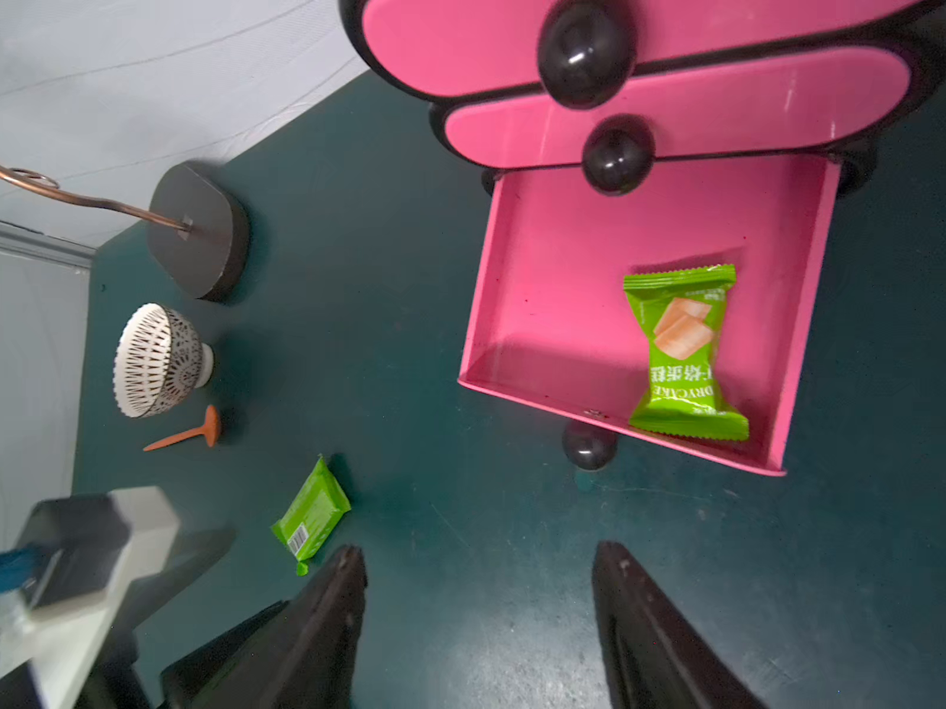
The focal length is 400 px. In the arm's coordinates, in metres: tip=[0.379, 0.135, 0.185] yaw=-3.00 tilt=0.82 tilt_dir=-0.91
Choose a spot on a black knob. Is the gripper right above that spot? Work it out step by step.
Black knob: at (585, 50)
Where the gripper would land: (602, 494)
Gap right in the picture ≈ 0.033 m (measured in the arm's xy plane; from this camera angle, the point appears left of the landing spot)
Gap up in the picture ≈ 0.138 m
Picture right, in the arm's axes = (cos(yaw), sin(yaw)) = (cos(-3.00), sin(-3.00)) = (-0.990, -0.141)
Picture up, in the arm's axes = (-sin(yaw), cos(yaw)) = (0.141, -0.990)
Move = gap right · picture right + gap up · picture up = 0.033 · (-0.990, -0.141) + 0.138 · (0.141, -0.990) = (-0.013, -0.141) m
Target = tip + move = (0.379, 0.135) + (-0.013, -0.141) = (0.366, -0.006) m
Length of the move = √((-0.013)² + (-0.141)²) = 0.142 m
Lined up (within 0.02 m)? 0.142 ≥ 0.02, so no
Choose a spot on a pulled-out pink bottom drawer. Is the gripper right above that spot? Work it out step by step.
Pulled-out pink bottom drawer: at (558, 350)
Where the gripper would land: (602, 494)
Gap right in the picture ≈ -0.021 m
Gap up in the picture ≈ 0.085 m
Picture right, in the arm's axes = (cos(yaw), sin(yaw)) = (cos(-3.00), sin(-3.00)) = (-0.990, -0.141)
Picture up, in the arm's axes = (-sin(yaw), cos(yaw)) = (0.141, -0.990)
Move = gap right · picture right + gap up · picture up = -0.021 · (-0.990, -0.141) + 0.085 · (0.141, -0.990) = (0.033, -0.081) m
Target = tip + move = (0.379, 0.135) + (0.033, -0.081) = (0.412, 0.054) m
Length of the move = √(0.033² + (-0.081)²) = 0.087 m
Lined up (within 0.02 m)? 0.087 ≥ 0.02, so no
